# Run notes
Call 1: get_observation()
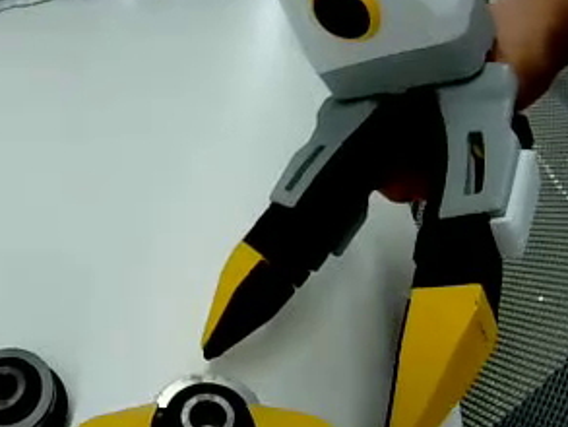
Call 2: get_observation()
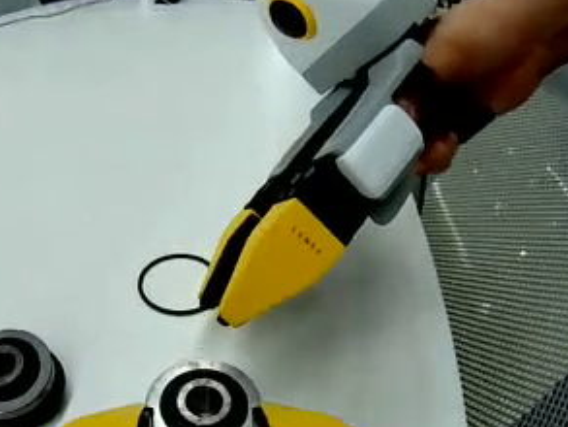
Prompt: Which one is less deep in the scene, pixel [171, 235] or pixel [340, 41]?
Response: pixel [340, 41]

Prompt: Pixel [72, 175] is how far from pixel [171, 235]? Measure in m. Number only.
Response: 0.105

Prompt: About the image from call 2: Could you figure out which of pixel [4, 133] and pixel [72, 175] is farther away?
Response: pixel [4, 133]

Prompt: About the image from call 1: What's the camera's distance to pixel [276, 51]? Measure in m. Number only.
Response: 0.616

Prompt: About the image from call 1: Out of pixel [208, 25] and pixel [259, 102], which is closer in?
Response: pixel [259, 102]

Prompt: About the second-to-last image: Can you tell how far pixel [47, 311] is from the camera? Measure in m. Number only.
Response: 0.173

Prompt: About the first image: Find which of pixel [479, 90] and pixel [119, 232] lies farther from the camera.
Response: pixel [119, 232]

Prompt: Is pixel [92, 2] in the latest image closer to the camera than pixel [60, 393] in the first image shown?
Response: No.

